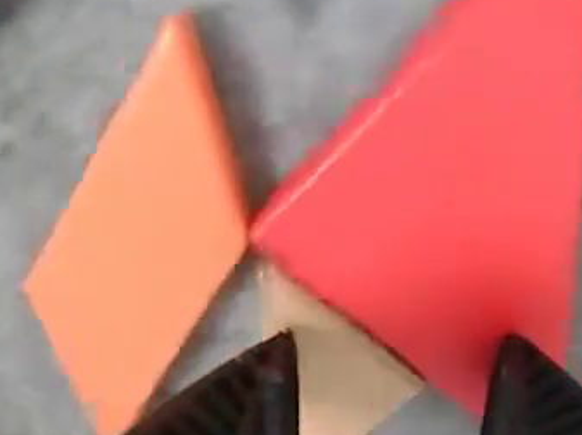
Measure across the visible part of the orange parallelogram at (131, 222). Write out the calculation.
Real size ≈ 2.6 cm
Opposite edges: (75, 192), (230, 275)
Apparent size = √((230 - 75)² + (275 - 192)²) = 176 px
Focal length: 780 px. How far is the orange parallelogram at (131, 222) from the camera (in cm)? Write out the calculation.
Depth = focal length × real size / apparent size = 780 × 2.6 / 176 = 11.5 cm
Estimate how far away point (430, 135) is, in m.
0.110
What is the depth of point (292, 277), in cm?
12.3
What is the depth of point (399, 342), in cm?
12.8
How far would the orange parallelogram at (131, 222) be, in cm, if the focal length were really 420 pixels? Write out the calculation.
Depth = focal length × real size / apparent size = 420 × 2.6 / 176 = 6.2 cm
